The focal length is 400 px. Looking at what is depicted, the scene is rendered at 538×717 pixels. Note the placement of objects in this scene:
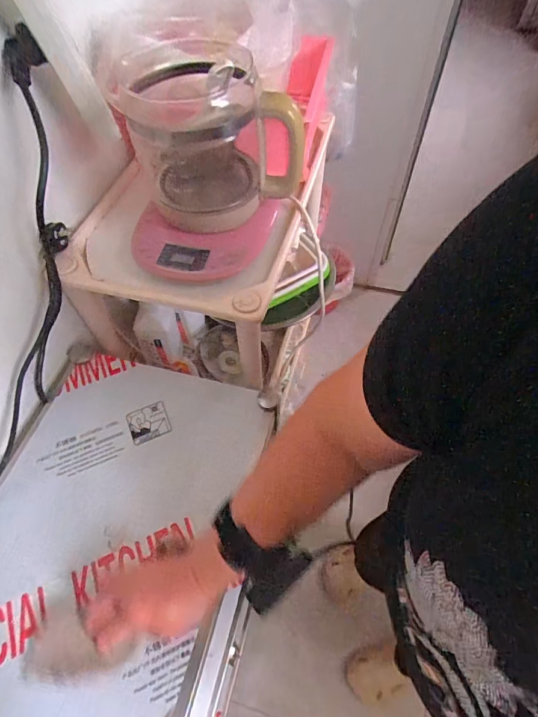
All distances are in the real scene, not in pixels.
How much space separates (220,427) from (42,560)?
0.254 m

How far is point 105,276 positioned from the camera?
529 millimetres

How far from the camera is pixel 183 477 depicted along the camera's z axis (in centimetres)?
52.3

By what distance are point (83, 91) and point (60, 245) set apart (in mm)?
186

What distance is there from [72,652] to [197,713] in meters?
0.320

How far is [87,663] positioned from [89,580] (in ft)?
0.250

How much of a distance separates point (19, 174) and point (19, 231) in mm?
66

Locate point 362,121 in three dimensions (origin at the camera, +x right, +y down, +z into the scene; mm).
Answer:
(248, -627, 1071)

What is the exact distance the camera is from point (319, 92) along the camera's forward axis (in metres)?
0.872

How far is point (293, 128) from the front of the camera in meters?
0.468

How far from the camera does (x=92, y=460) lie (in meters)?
0.528

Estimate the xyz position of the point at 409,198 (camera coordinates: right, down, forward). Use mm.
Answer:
(572, -650, 1644)

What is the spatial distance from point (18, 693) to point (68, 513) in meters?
0.171

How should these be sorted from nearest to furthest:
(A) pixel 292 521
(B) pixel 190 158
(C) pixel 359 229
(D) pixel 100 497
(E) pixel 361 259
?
(A) pixel 292 521 → (B) pixel 190 158 → (D) pixel 100 497 → (C) pixel 359 229 → (E) pixel 361 259

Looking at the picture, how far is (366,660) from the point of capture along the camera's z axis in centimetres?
101.8

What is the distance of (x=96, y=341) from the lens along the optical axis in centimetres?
65.8

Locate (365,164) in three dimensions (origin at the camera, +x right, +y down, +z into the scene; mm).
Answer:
(302, -606, 1263)

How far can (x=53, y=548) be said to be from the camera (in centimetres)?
47.1

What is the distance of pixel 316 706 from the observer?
1.002m

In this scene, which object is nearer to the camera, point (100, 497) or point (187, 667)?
point (187, 667)

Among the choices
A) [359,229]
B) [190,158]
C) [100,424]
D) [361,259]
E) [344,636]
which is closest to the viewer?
[190,158]

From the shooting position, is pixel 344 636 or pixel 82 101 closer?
pixel 82 101

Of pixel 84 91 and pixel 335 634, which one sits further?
pixel 335 634
